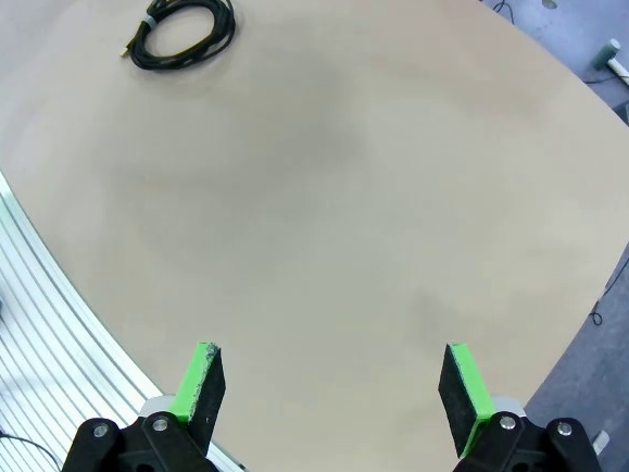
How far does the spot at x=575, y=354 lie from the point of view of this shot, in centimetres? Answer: The spot at x=575, y=354 lies at roughly 113.3 cm from the camera.
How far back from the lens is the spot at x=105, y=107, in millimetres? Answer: The distance between the lens and the spot at x=105, y=107 is 427 mm.
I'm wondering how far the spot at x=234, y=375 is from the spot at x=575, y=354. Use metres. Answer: distance from the spot at x=575, y=354 to the spot at x=234, y=375 is roughly 1.302 m
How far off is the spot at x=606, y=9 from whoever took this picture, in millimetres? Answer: The spot at x=606, y=9 sits 1370 mm from the camera.
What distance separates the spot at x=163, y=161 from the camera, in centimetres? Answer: The spot at x=163, y=161 has a depth from the camera of 40.6 cm.
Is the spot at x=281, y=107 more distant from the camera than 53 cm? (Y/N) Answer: N.
